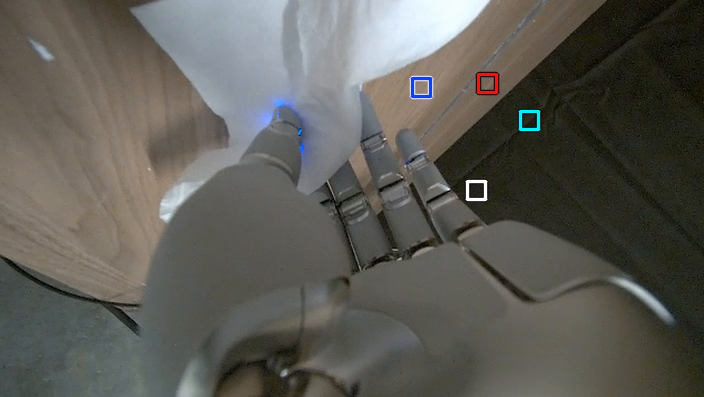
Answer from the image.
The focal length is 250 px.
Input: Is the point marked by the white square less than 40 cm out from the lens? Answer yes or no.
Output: no
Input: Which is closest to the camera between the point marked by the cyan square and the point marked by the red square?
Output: the point marked by the red square
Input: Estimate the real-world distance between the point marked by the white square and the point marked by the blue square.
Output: 49.4 cm
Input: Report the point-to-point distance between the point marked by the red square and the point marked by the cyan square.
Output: 21.4 cm
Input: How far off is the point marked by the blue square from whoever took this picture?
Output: 27.7 cm
